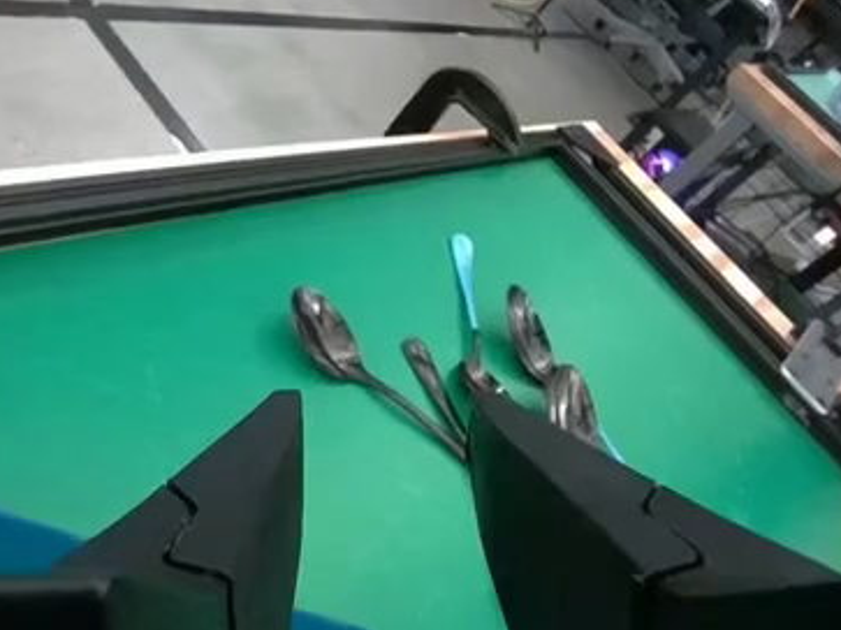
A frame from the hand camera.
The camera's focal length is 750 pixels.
Does the TCP fall short of the dark spoon at pixel 323,332 after 20 inches along its heading? True or false? -> false
